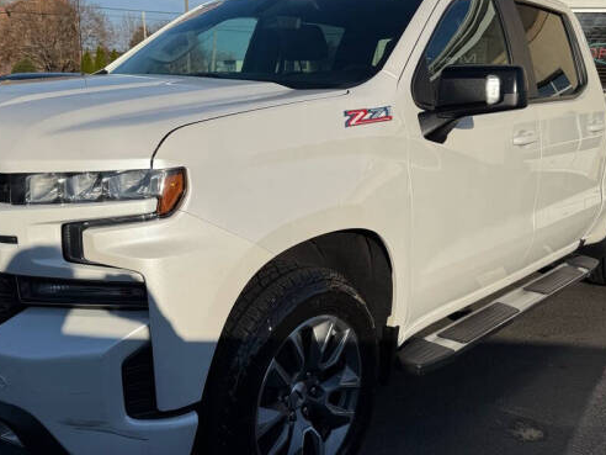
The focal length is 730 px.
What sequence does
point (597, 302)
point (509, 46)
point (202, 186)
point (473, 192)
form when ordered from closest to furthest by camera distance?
point (202, 186), point (473, 192), point (509, 46), point (597, 302)

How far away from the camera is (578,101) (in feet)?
14.2

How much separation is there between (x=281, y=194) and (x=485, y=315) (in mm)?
1744

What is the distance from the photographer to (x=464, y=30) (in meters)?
3.52

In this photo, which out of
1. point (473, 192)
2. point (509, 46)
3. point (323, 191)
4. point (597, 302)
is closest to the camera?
point (323, 191)

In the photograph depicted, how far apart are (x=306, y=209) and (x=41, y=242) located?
32.7 inches

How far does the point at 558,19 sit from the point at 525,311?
1958mm

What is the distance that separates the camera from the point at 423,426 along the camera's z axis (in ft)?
11.2

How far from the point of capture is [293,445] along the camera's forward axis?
2558 millimetres

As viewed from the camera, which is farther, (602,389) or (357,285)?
(602,389)

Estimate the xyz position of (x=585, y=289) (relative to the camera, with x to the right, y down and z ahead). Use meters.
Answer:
(2.21, 0.49, 5.87)

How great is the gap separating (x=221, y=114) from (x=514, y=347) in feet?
9.78

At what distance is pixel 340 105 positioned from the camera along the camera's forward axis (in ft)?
8.43

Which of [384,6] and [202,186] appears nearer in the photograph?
[202,186]

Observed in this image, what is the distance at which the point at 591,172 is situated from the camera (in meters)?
4.59

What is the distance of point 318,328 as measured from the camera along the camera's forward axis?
2525 mm

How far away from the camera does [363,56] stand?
3112mm

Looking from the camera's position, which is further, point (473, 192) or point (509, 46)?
point (509, 46)

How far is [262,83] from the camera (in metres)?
2.93

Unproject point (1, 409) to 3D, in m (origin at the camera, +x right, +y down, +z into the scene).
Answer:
(-0.83, 0.50, 1.96)

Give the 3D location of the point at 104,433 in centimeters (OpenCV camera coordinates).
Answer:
(-54, 56, 196)

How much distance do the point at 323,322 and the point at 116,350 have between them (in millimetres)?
850

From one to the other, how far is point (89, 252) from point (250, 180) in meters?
0.53
